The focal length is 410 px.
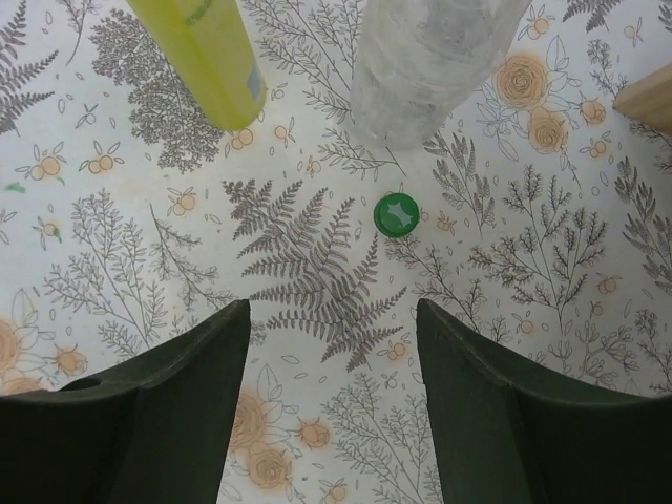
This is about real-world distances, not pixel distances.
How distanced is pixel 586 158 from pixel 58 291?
0.383m

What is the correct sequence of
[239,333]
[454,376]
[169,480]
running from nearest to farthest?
[169,480], [454,376], [239,333]

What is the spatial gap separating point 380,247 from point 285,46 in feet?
0.506

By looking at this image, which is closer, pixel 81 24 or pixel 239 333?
pixel 239 333

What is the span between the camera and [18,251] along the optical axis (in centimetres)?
27.5

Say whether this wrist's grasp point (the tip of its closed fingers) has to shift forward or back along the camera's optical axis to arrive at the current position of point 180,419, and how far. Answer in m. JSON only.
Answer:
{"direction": "back", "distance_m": 0.064}

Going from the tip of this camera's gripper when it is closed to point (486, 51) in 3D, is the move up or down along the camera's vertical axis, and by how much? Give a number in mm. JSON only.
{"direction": "up", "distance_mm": 100}

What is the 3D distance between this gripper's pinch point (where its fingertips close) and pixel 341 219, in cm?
14.5

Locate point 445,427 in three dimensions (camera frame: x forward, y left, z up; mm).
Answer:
(111, -30, -46)

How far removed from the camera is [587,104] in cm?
29.7

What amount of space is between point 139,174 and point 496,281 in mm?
259

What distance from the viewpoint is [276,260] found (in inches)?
11.20

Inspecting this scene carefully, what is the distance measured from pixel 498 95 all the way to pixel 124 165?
0.266m

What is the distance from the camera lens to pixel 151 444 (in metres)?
0.072

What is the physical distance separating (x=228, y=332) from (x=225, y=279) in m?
0.169

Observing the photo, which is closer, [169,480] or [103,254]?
[169,480]

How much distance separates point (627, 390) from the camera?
0.299 m

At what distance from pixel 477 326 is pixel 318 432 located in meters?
0.134

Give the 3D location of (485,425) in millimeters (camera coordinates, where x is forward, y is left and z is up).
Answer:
(82, -30, -34)

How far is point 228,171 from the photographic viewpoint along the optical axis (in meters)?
0.282

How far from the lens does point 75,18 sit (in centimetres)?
27.7

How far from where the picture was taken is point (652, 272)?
0.300 metres

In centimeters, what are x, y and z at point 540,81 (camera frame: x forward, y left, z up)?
(29.5, -14.7, 12.7)

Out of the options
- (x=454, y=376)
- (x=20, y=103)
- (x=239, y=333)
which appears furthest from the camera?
(x=20, y=103)

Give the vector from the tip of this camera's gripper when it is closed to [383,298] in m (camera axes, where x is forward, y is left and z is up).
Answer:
(0.139, -0.034, -0.010)

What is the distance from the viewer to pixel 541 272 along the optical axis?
0.968ft
